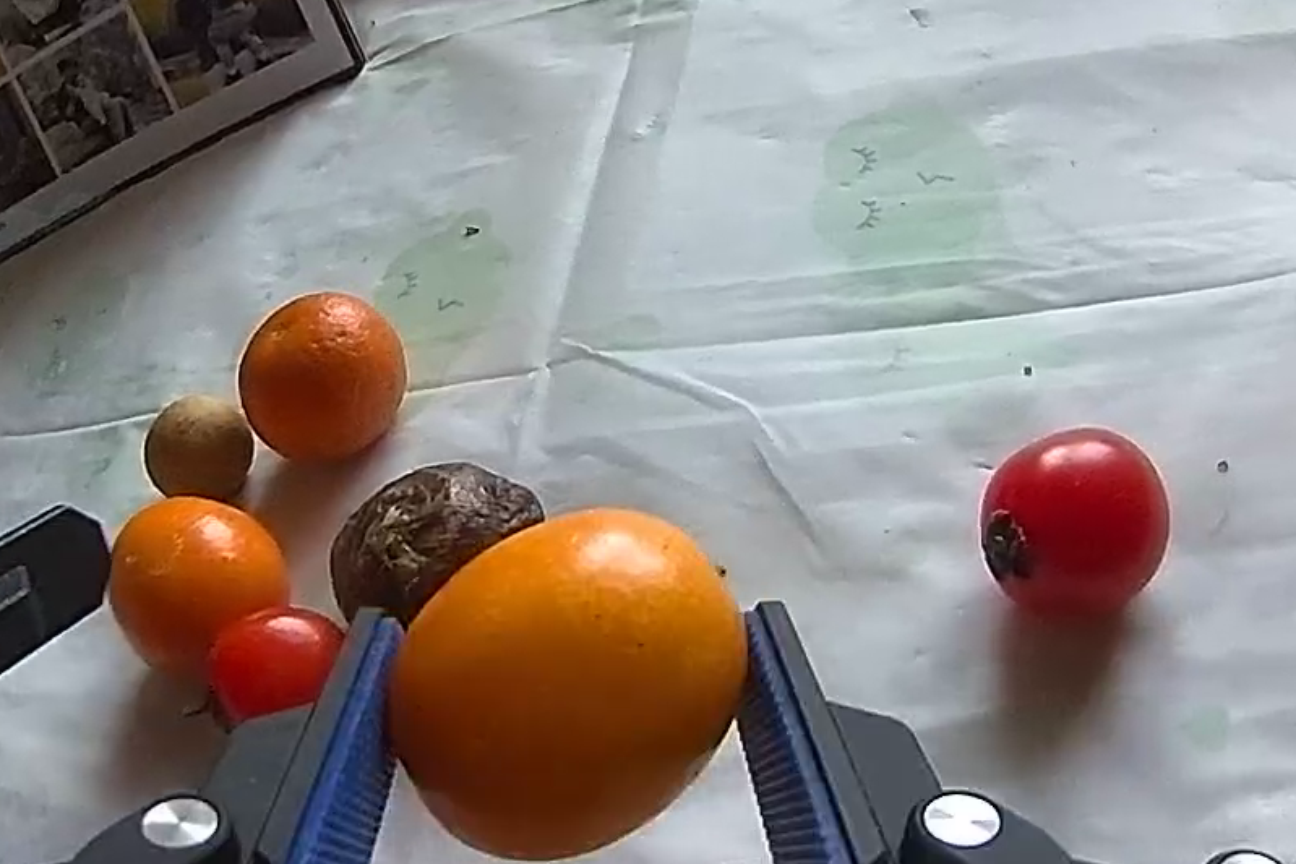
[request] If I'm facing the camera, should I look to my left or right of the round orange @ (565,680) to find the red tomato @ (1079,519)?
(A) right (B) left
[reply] (B) left
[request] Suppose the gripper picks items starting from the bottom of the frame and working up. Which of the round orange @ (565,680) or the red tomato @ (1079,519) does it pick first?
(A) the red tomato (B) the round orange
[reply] (B) the round orange
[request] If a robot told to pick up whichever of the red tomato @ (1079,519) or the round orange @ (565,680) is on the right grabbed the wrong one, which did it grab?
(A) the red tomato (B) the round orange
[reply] (B) the round orange
